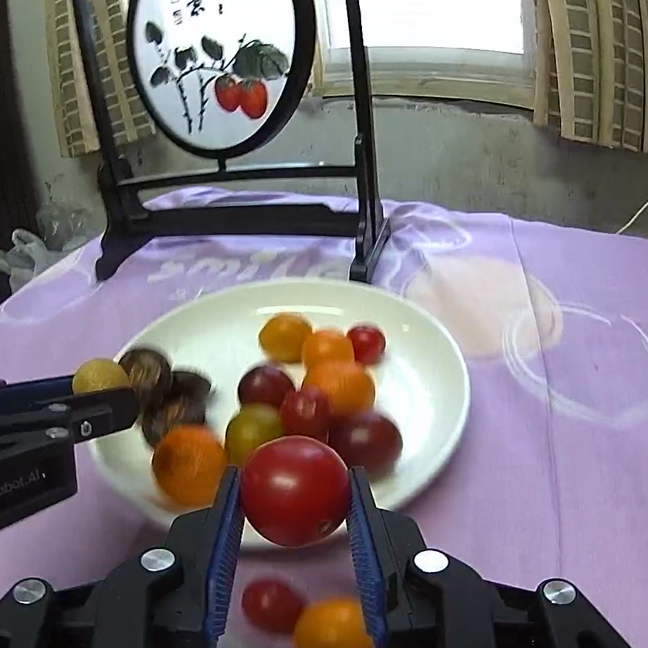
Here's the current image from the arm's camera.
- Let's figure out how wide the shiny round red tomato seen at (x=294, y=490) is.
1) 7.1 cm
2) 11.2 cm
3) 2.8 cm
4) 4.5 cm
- 3
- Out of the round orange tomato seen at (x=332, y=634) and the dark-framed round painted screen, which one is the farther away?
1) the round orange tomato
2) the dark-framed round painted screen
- 2
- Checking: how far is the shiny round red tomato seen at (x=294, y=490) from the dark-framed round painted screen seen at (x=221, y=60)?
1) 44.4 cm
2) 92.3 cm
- 1
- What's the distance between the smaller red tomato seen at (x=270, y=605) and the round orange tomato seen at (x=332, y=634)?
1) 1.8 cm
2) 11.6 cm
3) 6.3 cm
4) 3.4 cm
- 4
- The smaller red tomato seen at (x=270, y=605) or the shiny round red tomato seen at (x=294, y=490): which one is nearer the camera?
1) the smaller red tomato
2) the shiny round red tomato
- 2
